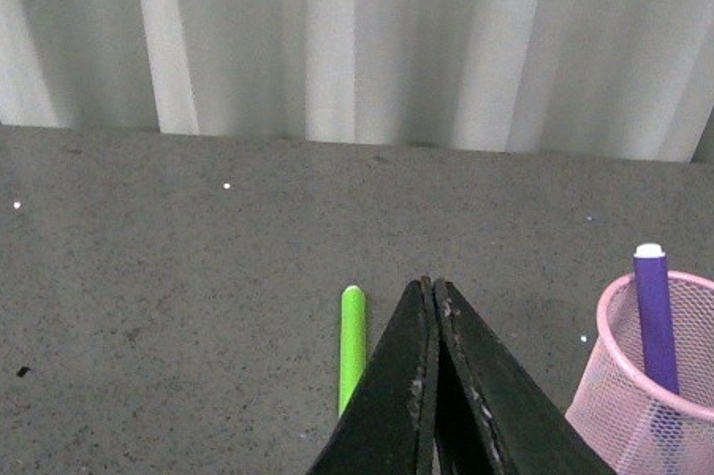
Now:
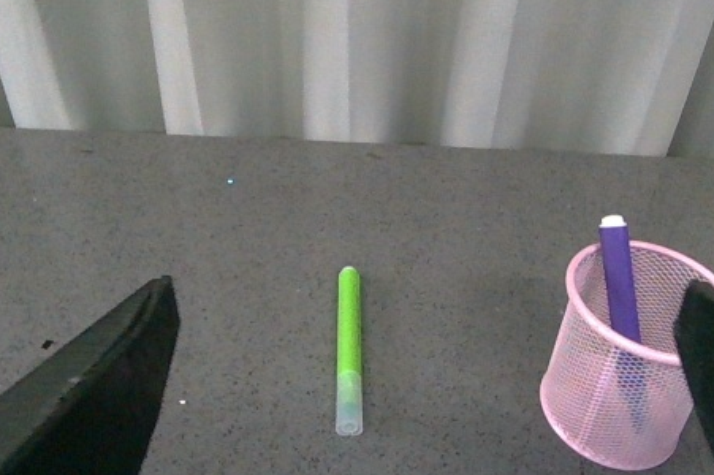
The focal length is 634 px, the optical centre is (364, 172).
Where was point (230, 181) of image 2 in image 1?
[226, 186]
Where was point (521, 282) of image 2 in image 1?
[539, 304]
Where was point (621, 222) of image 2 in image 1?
[658, 251]
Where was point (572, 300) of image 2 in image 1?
[602, 337]
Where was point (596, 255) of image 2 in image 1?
[629, 287]
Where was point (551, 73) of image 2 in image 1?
[571, 73]
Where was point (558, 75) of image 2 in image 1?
[577, 74]
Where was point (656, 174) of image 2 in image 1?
[681, 183]
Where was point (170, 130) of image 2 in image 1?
[163, 128]
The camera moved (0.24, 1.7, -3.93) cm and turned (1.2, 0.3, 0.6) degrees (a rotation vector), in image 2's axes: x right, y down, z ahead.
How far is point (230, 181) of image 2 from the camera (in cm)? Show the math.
In image 1: (226, 186)
Lens distortion: small
With the camera's turn undone = (226, 186) rotated by (-1.2, -0.3, -0.6) degrees = (223, 201)
Parallax in y = 201 - 181 = 20 px
Pixels from centre = 201 - 172 = 29 px
Depth = (focal length * move down - pixels from centre * move ahead) / parallax = (634 * 1.7 - 29 * (-3.93)) / 20 = (1077.8 - (-113.97)) / 20 = 1191.77 / 20 = 59.6 cm
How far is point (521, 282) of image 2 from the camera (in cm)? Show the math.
In image 1: (539, 304)
Lens distortion: small
With the camera's turn undone = (539, 304) rotated by (-1.2, -0.3, -0.6) degrees = (538, 316)
Parallax in y = 316 - 282 = 34 px
Pixels from centre = 316 - 172 = 144 px
Depth = (focal length * move down - pixels from centre * move ahead) / parallax = (634 * 1.7 - 144 * (-3.93)) / 34 = (1077.8 - (-565.92)) / 34 = 1643.72 / 34 = 48.3 cm
